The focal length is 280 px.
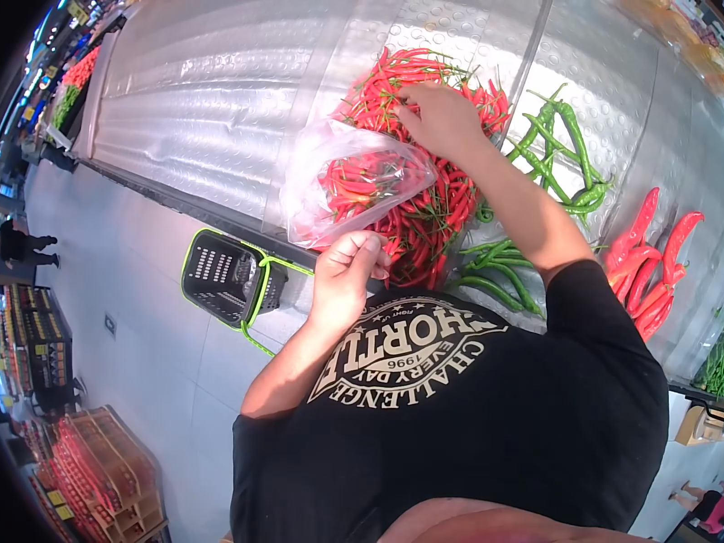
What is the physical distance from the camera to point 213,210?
0.69m

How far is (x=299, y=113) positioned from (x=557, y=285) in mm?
578

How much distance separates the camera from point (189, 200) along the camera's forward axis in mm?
706

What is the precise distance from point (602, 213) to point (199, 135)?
103.2 centimetres

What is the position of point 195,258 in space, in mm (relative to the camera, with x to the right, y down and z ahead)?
(-854, -61, 1240)

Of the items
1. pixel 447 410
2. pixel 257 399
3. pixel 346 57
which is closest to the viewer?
pixel 447 410

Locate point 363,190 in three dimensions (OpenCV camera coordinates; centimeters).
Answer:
(0.2, -13.9, 46.8)

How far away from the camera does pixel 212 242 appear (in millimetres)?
1320

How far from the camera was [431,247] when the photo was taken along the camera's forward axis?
0.51m

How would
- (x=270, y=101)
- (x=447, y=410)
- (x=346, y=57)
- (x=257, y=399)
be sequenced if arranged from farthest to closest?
1. (x=270, y=101)
2. (x=346, y=57)
3. (x=257, y=399)
4. (x=447, y=410)

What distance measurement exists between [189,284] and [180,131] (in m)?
0.82

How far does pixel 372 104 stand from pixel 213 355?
162.0 cm

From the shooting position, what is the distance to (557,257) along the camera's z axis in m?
0.30

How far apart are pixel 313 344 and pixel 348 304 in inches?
2.83

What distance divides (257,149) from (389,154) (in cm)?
35.5

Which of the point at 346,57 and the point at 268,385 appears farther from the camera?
the point at 346,57

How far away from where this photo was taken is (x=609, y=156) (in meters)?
0.36

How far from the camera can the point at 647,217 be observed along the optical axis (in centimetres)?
32.1

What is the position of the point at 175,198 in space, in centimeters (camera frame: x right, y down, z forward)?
(-60.4, -22.7, 72.4)

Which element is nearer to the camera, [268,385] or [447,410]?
[447,410]

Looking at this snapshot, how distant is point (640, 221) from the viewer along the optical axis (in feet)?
1.09

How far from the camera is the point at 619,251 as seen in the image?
0.37m
